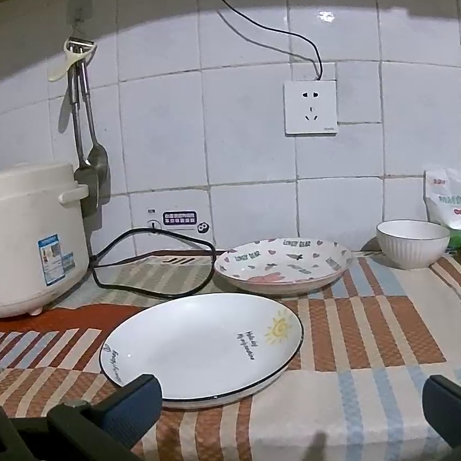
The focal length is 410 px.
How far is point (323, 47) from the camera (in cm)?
58.9
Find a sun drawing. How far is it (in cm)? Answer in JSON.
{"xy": [278, 331], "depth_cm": 41.9}
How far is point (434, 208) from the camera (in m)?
0.67
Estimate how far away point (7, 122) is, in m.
0.62
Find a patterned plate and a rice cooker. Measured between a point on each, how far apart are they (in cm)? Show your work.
Patterned plate: at (270, 267), depth ≈ 62.3 cm
Rice cooker: at (11, 237), depth ≈ 44.3 cm
Gap across the image ≈ 33.6 cm
Depth gap = 62.3 − 44.3 = 18.0 cm
Distance = √(gap across the image² + depth gap²) = √(33.6² + 18.0²) = 38.1 cm
